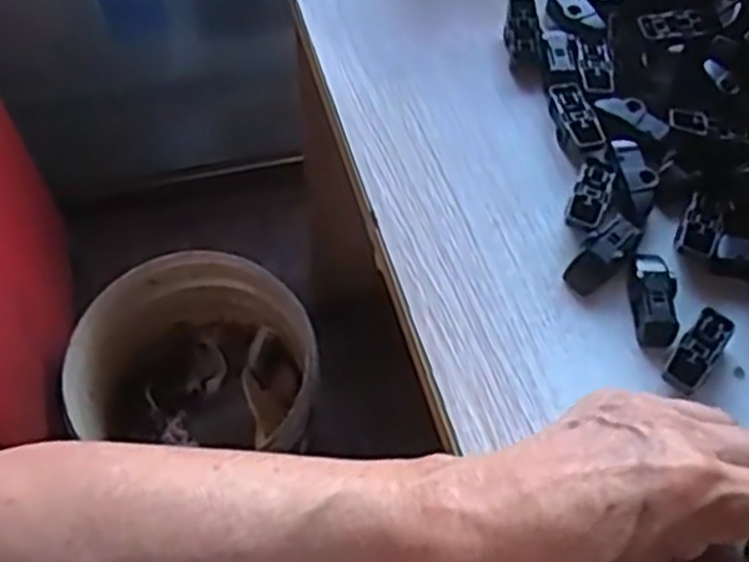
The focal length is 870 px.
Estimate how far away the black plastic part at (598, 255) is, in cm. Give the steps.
Endpoints: (630, 221), (571, 290)
Actual size ≈ 4.5 cm
Size in the image = √((630 - 571)² + (290 - 221)²) = 91 px
Distance from the camera = focal length · actual size / size in the image = 870 · 4.5 / 91 = 43.0 cm
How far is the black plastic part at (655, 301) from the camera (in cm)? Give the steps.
Endpoints: (650, 255), (654, 349)
Actual size ≈ 4.5 cm
Size in the image = √((654 - 650)² + (349 - 255)²) = 94 px
Distance from the camera = focal length · actual size / size in the image = 870 · 4.5 / 94 = 41.6 cm
